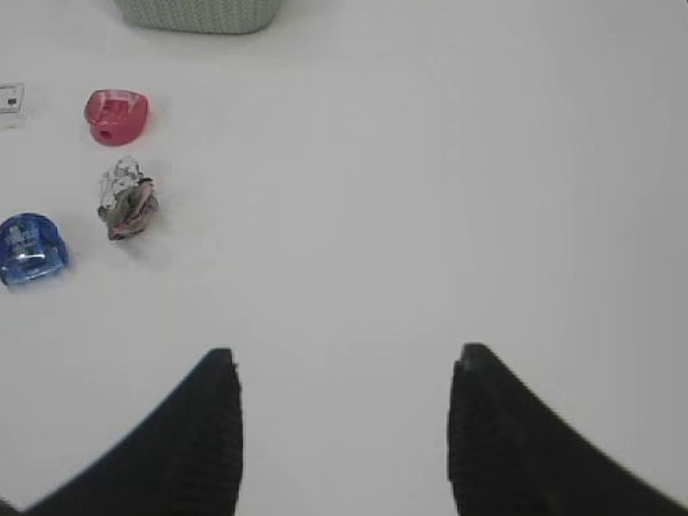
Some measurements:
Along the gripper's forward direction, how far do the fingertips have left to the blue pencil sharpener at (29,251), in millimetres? 240 millimetres
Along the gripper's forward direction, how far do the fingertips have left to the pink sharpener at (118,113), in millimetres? 336 millimetres
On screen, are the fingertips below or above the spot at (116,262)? Below
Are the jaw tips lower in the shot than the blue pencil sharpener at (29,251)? Yes
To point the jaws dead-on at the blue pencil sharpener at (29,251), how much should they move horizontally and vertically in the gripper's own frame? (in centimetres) Left by 17.0 centimetres, down by 9.5 centimetres
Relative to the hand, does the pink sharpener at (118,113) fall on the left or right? Left
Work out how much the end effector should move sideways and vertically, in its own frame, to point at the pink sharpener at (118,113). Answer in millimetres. Left by 142 millimetres, down by 42 millimetres
